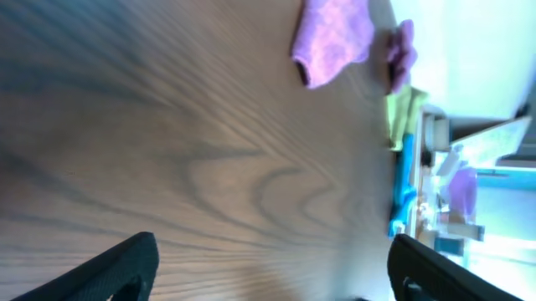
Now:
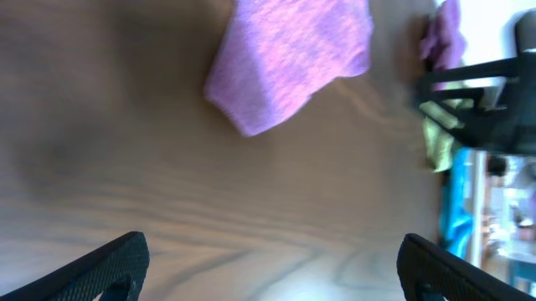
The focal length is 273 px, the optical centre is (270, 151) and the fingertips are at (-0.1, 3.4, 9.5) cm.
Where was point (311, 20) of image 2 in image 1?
[346, 17]
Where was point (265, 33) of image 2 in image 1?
[325, 21]
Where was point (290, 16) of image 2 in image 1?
[336, 13]
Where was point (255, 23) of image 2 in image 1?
[321, 14]
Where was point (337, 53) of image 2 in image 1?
[359, 41]
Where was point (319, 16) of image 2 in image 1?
[350, 15]
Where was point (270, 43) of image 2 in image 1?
[327, 28]
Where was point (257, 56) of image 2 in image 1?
[321, 35]
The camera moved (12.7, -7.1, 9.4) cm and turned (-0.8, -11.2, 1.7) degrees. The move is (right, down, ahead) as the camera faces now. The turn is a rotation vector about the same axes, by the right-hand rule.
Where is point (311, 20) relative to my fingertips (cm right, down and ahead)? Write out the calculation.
In image 1: (346, 17)
Lens distortion: small
Without the rotation = (346, 17) rotated by (0.8, 11.2, -1.7) degrees = (404, -2)
Disparity in x = 404 − 311 = 93 px
Pixels from centre = 404 − 270 = 134 px
Depth = (focal length × move right − pixels from centre × move ahead) / disparity = (273 × 12.7 − 134 × 9.4) / 93 = (3467.1 − 1259.6) / 93 = 2207.5 / 93 = 23.7 cm
Right of the camera = (x − centre x) × depth / focal length = (311 − 270) × 23.7 / 273 = 3.6 cm
Down from the camera = (y − centre y) × depth / focal length = (20 − 151) × 23.7 / 273 = -11.4 cm
Offset = (right, down, depth) − fingertips = (3.6, -11.4, 23.7) − (-0.1, 3.4, 9.5) = (3.7, -14.8, 14.2) cm
Between the fingers? no
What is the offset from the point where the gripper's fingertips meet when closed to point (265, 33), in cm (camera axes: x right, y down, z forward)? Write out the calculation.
In image 1: (325, 21)
Lens distortion: small
Without the rotation = (325, 21) rotated by (0.8, 11.2, -1.7) degrees = (380, 6)
Disparity in x = 380 − 265 = 115 px
Pixels from centre = 380 − 270 = 110 px
Depth = (focal length × move right − pixels from centre × move ahead) / disparity = (273 × 12.7 − 110 × 9.4) / 115 = (3467.1 − 1034) / 115 = 2433.1 / 115 = 21.2 cm
Right of the camera = (x − centre x) × depth / focal length = (265 − 270) × 21.2 / 273 = -0.4 cm
Down from the camera = (y − centre y) × depth / focal length = (33 − 151) × 21.2 / 273 = -9.2 cm
Offset = (right, down, depth) − fingertips = (-0.4, -9.2, 21.2) − (-0.1, 3.4, 9.5) = (-0.3, -12.6, 11.7) cm
Between the fingers? no
